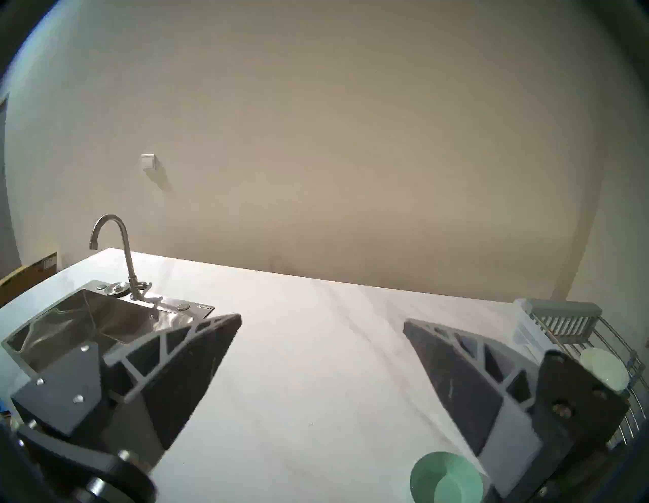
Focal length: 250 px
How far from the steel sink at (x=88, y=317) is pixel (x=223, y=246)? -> around 660 millimeters
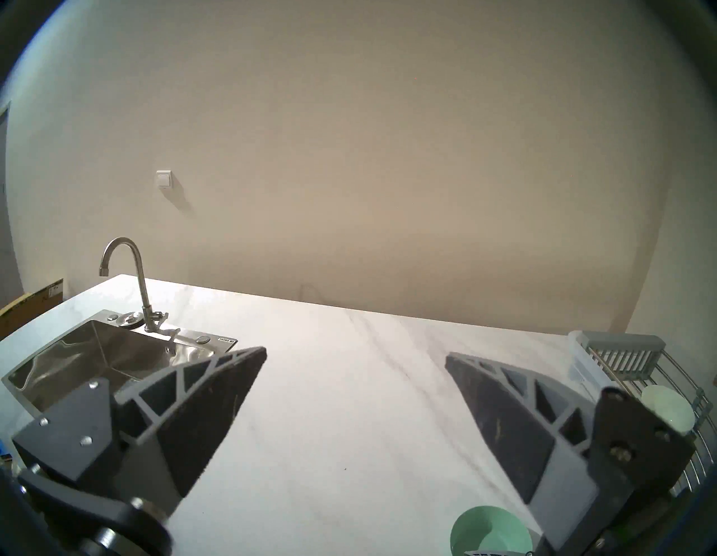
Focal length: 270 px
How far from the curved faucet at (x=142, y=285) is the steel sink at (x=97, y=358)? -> around 346 millimeters
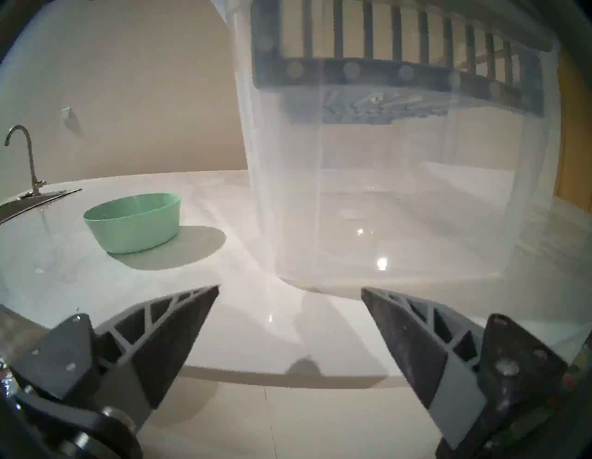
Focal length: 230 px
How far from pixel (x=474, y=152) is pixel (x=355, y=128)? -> around 89 millimeters
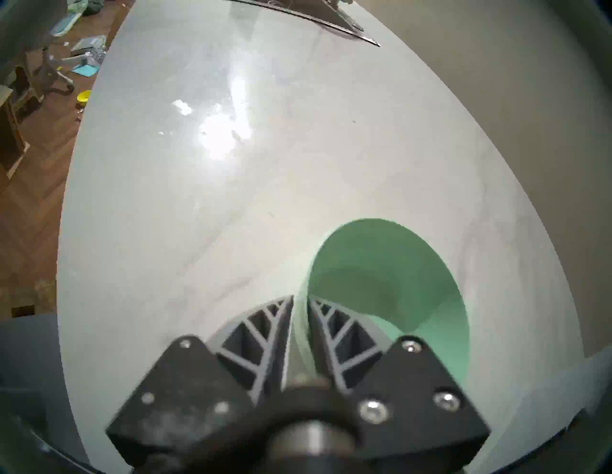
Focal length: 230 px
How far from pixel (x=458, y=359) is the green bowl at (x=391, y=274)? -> around 73 millimeters
